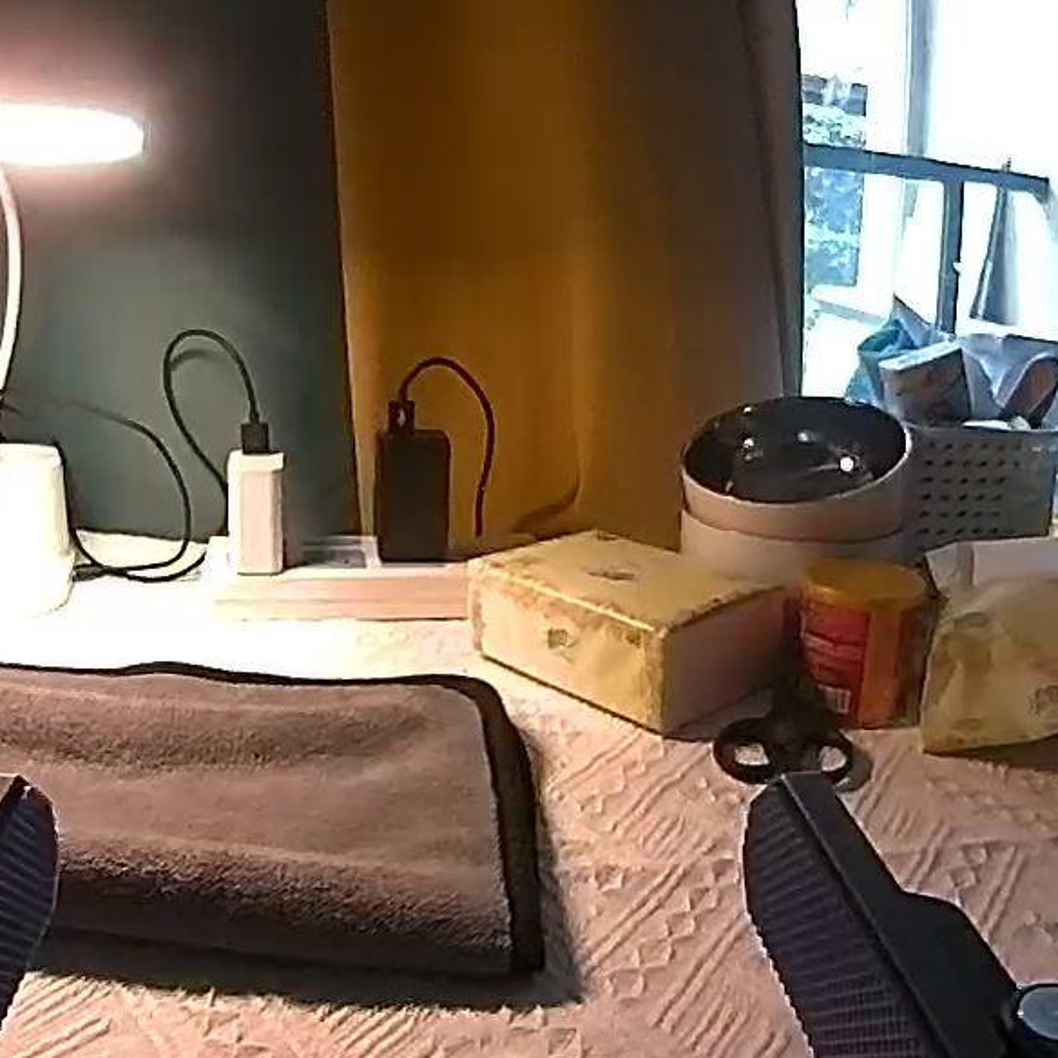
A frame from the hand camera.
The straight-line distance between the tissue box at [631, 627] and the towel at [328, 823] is 16.2 centimetres.
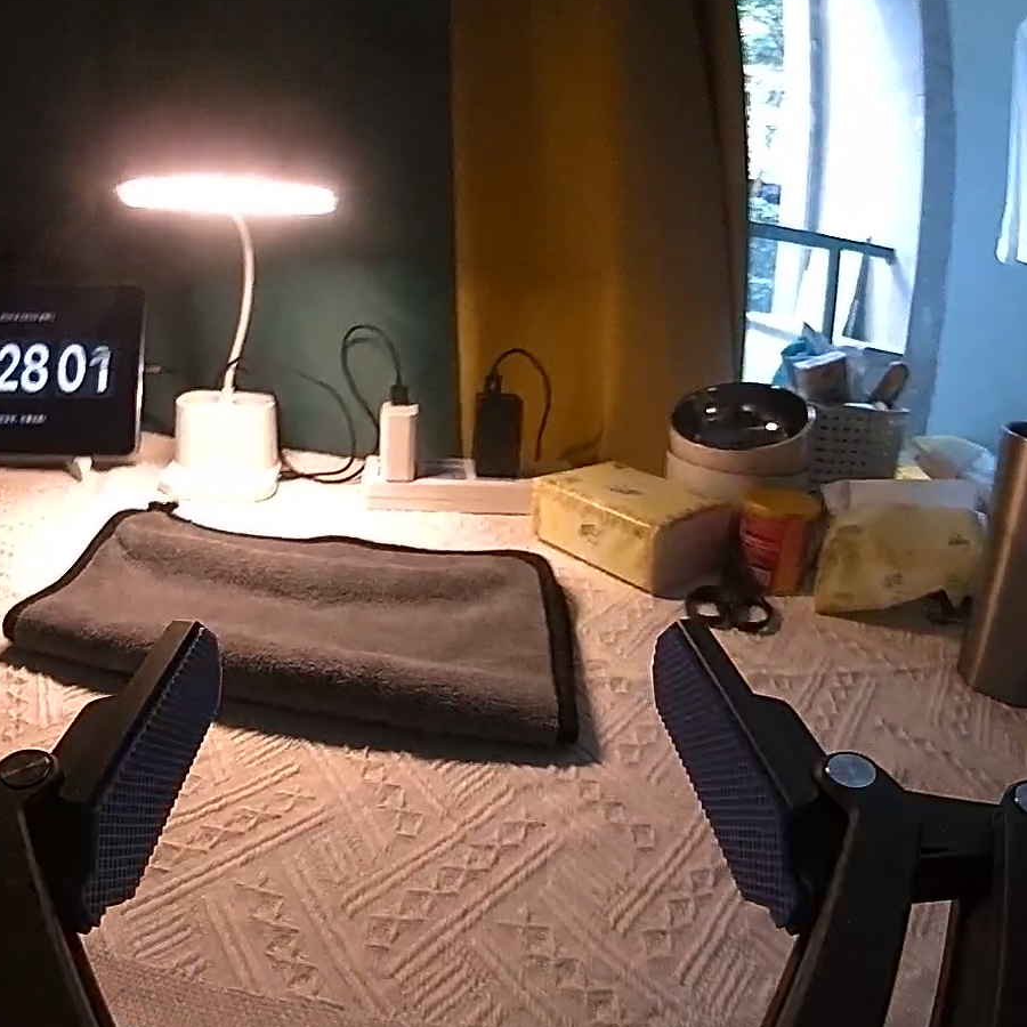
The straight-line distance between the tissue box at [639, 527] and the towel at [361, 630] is 19.5 centimetres.
